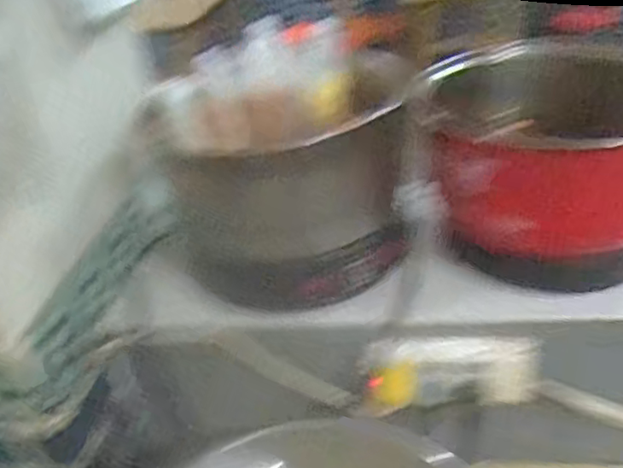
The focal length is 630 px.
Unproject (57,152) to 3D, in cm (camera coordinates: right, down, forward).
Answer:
(-26.6, -8.6, 65.7)

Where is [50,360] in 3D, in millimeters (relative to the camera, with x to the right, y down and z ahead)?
(-272, 132, 655)

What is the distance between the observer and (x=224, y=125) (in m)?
0.71

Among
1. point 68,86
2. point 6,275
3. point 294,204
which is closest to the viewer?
point 6,275

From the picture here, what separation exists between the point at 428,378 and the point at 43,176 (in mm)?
464

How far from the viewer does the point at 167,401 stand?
0.77 meters

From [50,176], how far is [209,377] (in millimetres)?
300

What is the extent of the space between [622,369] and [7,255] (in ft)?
2.34

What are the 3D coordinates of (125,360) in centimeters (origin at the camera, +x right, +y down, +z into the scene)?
(-22.3, 15.3, 75.4)

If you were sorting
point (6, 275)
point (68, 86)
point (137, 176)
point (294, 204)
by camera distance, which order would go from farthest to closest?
point (137, 176)
point (294, 204)
point (68, 86)
point (6, 275)

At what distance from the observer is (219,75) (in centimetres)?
73.1

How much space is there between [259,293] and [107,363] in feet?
0.65

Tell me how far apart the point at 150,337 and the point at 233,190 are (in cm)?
20.5

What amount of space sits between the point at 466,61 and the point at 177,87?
13.69 inches

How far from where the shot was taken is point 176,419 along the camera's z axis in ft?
2.50

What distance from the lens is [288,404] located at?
76.1 cm

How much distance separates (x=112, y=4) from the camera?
74.5 cm

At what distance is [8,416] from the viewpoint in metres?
0.63

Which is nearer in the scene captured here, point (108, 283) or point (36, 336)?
point (36, 336)

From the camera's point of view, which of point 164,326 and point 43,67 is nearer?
point 43,67

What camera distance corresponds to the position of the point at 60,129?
2.148ft

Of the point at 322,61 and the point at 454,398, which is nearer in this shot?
the point at 454,398

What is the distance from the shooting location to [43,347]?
644 mm
